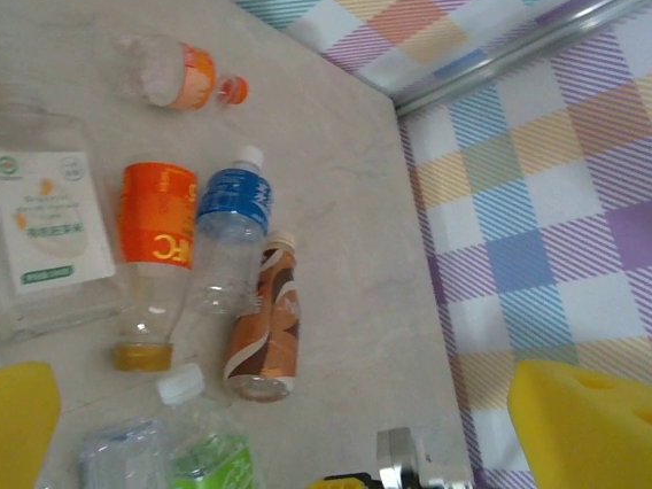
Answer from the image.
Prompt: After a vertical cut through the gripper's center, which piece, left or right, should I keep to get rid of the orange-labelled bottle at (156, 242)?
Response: right

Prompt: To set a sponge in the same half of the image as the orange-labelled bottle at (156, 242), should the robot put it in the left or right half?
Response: left

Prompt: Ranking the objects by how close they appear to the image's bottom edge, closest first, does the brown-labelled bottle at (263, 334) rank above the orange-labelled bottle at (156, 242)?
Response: yes

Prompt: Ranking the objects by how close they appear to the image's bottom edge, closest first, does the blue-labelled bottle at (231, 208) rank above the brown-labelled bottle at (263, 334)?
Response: no

